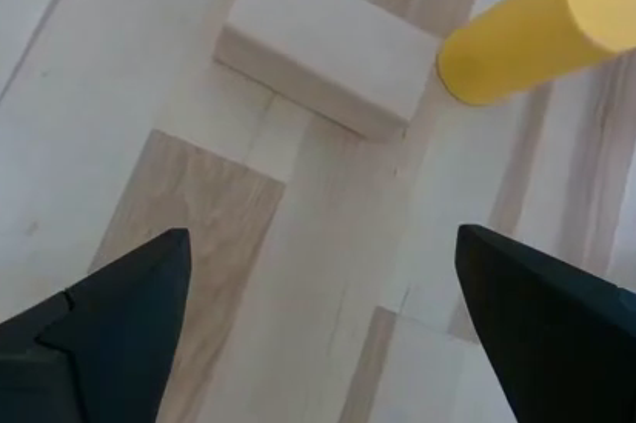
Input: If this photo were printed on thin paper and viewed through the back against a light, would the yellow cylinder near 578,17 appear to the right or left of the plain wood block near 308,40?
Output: left
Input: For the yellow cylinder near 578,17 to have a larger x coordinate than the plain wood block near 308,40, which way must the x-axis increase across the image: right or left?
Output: right
